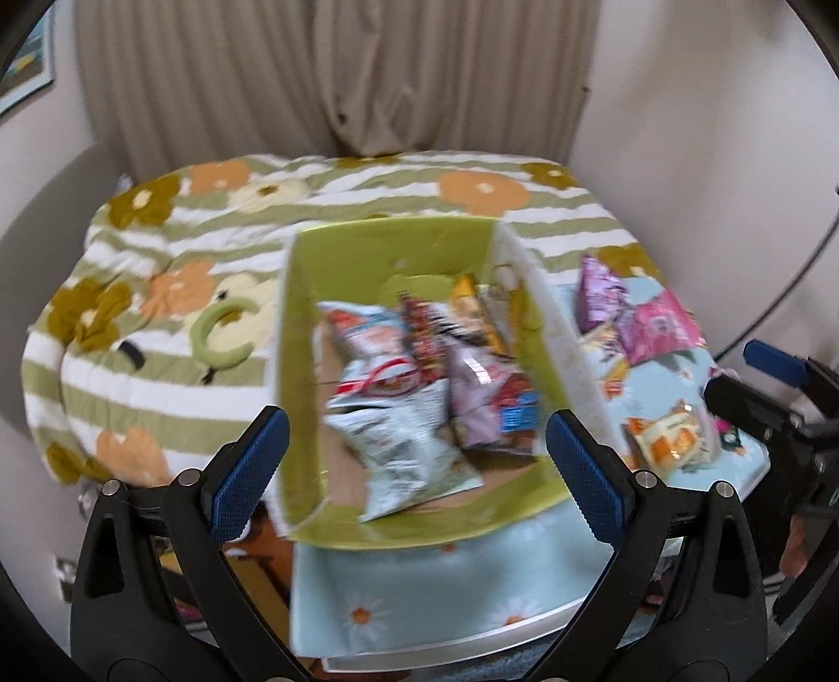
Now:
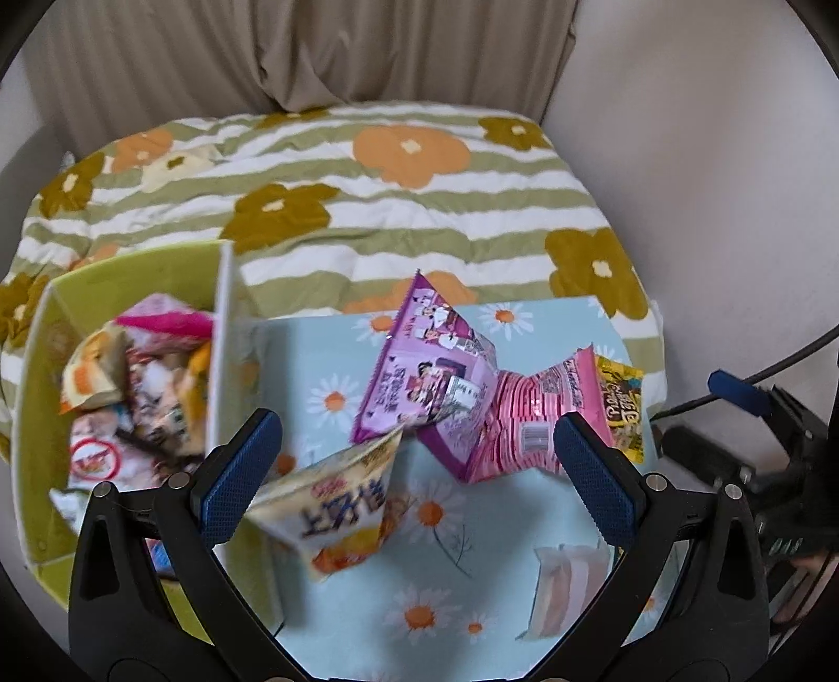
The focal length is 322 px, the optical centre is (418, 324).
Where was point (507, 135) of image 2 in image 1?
[548, 178]
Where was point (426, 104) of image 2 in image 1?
[477, 153]
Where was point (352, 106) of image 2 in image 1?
[417, 153]
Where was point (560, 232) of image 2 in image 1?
[605, 248]
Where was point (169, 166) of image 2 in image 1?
[262, 192]
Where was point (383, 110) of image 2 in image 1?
[446, 158]
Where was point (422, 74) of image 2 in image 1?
[468, 127]
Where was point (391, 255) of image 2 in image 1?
hidden
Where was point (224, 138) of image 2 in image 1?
[307, 174]
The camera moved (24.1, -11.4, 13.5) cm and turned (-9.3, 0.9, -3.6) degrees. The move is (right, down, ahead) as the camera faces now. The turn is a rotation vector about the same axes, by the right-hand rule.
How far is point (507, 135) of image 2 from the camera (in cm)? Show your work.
Same point in image 1: (548, 178)
Lens distortion: too large to triangulate
Estimated depth ~ 82.7 cm
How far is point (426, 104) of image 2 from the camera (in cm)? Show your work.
Same point in image 1: (477, 153)
Lens distortion: too large to triangulate
Estimated depth ~ 92.5 cm
